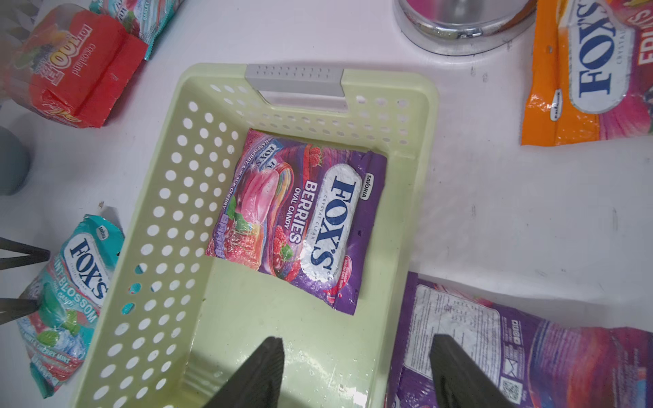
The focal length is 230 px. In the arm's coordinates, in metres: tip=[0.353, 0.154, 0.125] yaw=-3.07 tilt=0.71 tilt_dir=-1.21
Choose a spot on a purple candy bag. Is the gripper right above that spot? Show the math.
Purple candy bag: at (296, 220)
Spot straight below the gripper: (379, 302)
Offset right in the picture ≈ -0.072 m
Offset up in the picture ≈ 0.067 m
Picture right, in the arm's axes = (cos(yaw), sin(yaw)) = (cos(-3.07), sin(-3.07)) = (-0.997, -0.072)
Picture up, in the arm's axes = (-sin(yaw), cos(yaw)) = (0.072, -0.997)
Move = offset right × picture right + offset up × picture up = -0.072 × (-0.997, -0.072) + 0.067 × (0.072, -0.997) = (0.077, -0.062) m
Target = tip + move = (0.353, 0.154) + (0.077, -0.062) = (0.430, 0.092) m
Distance to move = √(0.077² + (-0.062)²) = 0.099 m
Lined up (within 0.02 m)? 0.099 ≥ 0.02, so no
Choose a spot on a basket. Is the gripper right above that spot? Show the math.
Basket: at (191, 310)
Spot straight below the gripper: (379, 302)
Offset right in the picture ≈ -0.198 m
Offset up in the picture ≈ -0.017 m
Picture right, in the arm's axes = (cos(yaw), sin(yaw)) = (cos(-3.07), sin(-3.07)) = (-0.997, -0.072)
Picture up, in the arm's axes = (-sin(yaw), cos(yaw)) = (0.072, -0.997)
Move = offset right × picture right + offset up × picture up = -0.198 × (-0.997, -0.072) + (-0.017) × (0.072, -0.997) = (0.196, 0.031) m
Target = tip + move = (0.353, 0.154) + (0.196, 0.031) = (0.549, 0.185) m
Distance to move = √(0.196² + 0.031²) = 0.198 m
Lined up (within 0.02 m)? 0.198 ≥ 0.02, so no
